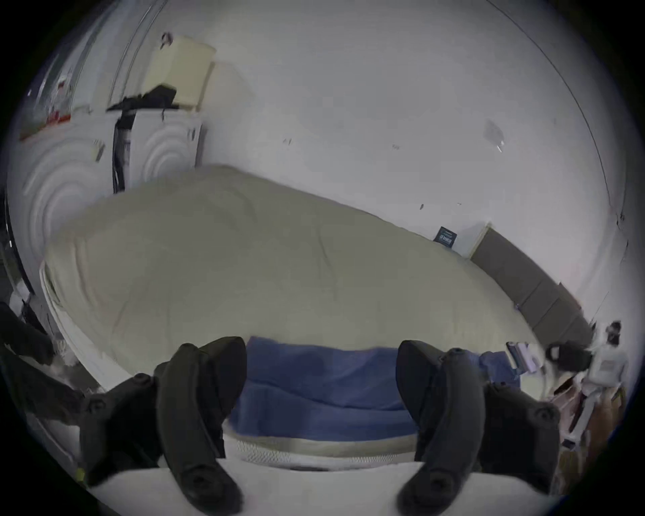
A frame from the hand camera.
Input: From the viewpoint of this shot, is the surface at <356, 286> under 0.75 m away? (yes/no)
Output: Yes.
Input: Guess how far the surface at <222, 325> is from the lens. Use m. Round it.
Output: 0.27 m.
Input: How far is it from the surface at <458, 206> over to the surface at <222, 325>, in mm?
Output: 1478 mm.
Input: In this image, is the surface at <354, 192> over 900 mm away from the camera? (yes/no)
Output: Yes.
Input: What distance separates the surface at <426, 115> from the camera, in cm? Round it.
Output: 83 cm.
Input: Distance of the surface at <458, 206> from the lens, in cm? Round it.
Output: 110 cm.
